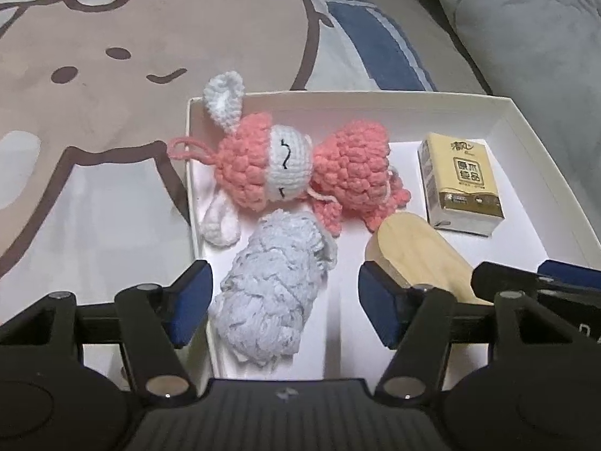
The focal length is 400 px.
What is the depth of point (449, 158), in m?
0.27
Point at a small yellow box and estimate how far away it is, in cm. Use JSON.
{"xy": [461, 190], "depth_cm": 25.2}
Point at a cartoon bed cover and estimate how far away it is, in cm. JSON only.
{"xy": [22, 107], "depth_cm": 24.5}
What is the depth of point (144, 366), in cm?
6.6
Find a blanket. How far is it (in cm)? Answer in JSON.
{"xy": [556, 0], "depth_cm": 38.2}
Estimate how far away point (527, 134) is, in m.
0.28
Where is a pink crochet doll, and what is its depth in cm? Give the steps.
Location: (264, 163)
Edge pixels: (199, 161), (388, 144)
Apparent size = √((388 - 199)² + (161 - 144)²) = 190 px
True size ≈ 10.4 cm
Distance from the camera = focal length · true size / apparent size = 400 · 10.4 / 190 = 21.9 cm
